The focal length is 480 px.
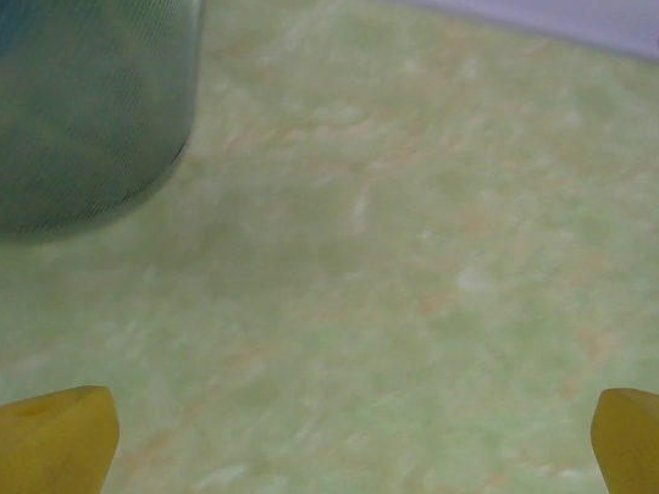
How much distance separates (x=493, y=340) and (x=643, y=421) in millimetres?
289

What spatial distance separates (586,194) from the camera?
17.55 inches

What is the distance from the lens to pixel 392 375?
32.4 centimetres

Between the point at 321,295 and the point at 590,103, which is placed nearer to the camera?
the point at 321,295

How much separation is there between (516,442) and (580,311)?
0.127 meters

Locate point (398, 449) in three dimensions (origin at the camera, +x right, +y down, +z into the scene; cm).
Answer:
(4.4, 12.8, 30.5)

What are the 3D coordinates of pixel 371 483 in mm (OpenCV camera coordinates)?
(26, 143, 292)

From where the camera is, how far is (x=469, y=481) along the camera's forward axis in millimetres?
307

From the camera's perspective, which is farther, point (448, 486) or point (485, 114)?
point (485, 114)

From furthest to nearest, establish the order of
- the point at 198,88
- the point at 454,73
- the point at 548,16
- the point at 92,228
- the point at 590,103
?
the point at 548,16 → the point at 590,103 → the point at 454,73 → the point at 198,88 → the point at 92,228

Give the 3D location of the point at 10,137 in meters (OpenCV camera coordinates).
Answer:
(-0.140, -0.048, 0.213)

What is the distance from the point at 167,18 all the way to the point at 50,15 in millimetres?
58

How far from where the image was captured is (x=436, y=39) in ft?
1.587

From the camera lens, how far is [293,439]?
292 millimetres

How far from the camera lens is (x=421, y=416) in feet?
1.040

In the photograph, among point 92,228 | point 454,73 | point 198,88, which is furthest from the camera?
point 454,73

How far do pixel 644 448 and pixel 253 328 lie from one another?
25.8cm

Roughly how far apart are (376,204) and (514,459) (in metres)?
0.206

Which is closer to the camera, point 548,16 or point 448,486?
point 448,486

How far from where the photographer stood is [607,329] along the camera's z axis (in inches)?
15.17

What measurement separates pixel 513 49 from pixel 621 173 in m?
0.176

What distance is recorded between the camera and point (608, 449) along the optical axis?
0.284ft

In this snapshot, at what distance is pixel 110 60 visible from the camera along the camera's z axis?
0.209 meters
